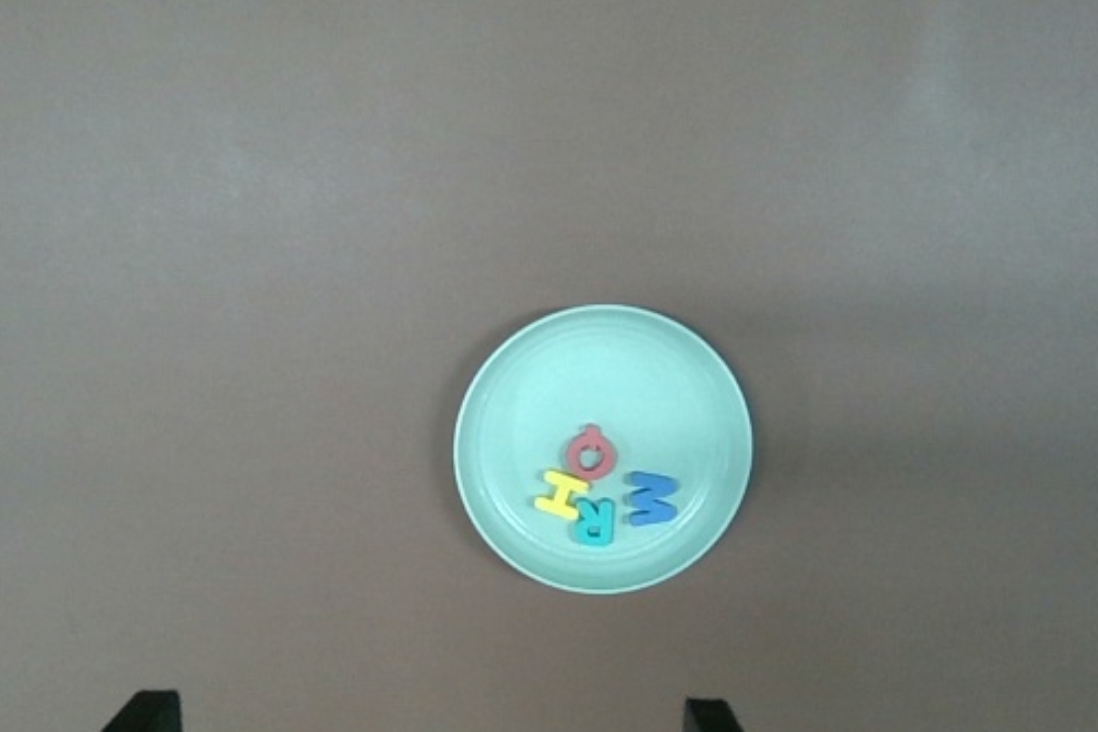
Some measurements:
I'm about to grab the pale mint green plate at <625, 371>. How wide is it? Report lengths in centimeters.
20 cm.
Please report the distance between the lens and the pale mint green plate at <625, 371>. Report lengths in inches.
23 in.
